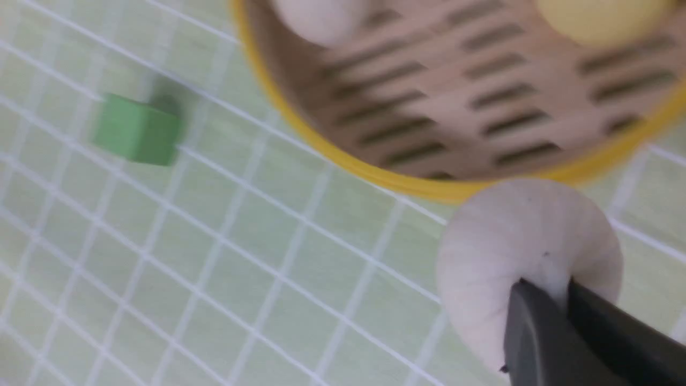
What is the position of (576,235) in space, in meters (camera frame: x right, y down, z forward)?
(0.055, 0.008, 0.121)

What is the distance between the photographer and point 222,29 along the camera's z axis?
324mm

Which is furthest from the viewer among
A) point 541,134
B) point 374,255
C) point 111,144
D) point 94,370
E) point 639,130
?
point 94,370

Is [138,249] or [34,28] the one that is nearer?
[138,249]

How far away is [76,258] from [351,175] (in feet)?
0.770

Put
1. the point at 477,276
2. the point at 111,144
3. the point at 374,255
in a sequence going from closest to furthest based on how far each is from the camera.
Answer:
the point at 477,276
the point at 374,255
the point at 111,144

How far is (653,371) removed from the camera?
0.078m

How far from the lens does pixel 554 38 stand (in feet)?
0.725

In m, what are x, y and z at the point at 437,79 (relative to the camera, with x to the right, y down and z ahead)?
(0.042, -0.062, 0.245)

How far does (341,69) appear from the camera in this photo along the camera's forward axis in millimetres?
261

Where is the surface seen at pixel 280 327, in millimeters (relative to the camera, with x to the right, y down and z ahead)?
(-46, 79, 306)

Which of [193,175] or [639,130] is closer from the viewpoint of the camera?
[639,130]

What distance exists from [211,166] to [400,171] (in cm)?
14.5

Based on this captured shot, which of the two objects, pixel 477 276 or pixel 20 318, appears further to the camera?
pixel 20 318

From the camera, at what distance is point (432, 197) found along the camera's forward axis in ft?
0.692

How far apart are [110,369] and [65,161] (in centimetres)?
16.2

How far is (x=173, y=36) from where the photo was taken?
1.116 ft

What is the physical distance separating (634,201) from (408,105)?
12.0cm

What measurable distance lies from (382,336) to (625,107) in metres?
0.171

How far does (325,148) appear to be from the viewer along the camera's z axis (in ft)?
0.758

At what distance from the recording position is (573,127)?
0.709ft

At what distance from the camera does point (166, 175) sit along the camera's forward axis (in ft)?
1.124

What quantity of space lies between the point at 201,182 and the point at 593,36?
0.806 ft
